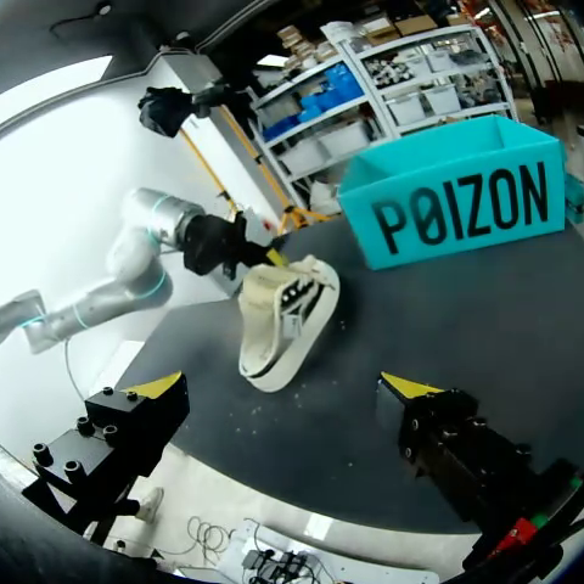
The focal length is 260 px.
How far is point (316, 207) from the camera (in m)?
2.700
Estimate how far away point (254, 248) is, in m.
0.434
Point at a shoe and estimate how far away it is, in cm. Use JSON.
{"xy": [286, 303], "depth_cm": 37.3}
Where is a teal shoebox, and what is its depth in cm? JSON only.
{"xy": [475, 183], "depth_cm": 26.7}
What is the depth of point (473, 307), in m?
0.270
